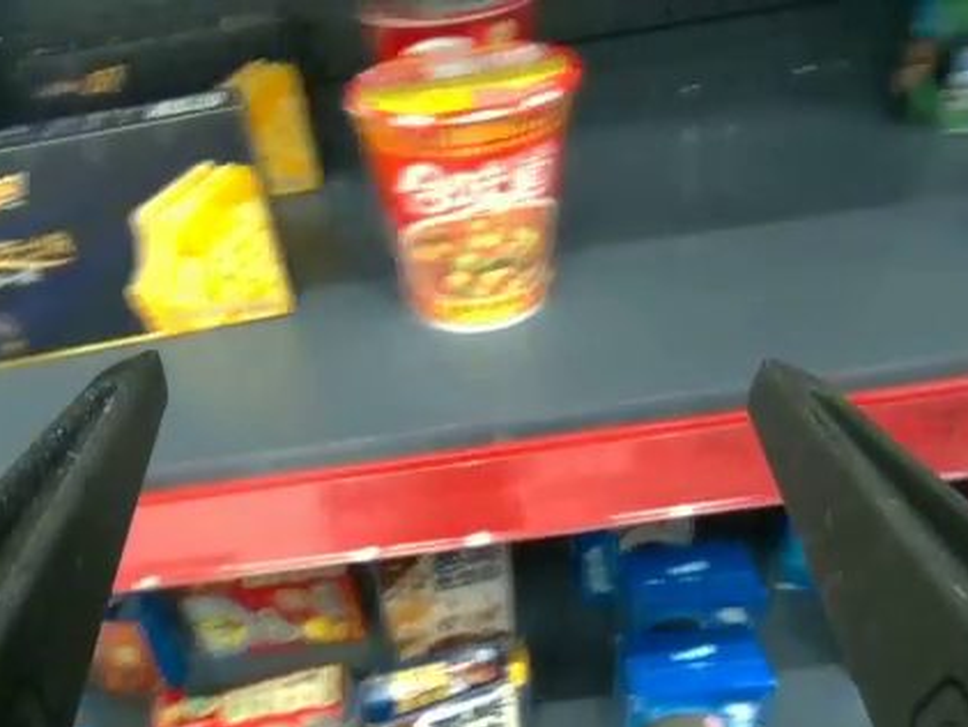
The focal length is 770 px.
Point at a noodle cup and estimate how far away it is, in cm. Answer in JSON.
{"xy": [456, 111], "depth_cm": 27.7}
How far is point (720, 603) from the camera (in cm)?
55.6
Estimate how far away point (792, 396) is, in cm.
11.2
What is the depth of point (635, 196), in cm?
42.9
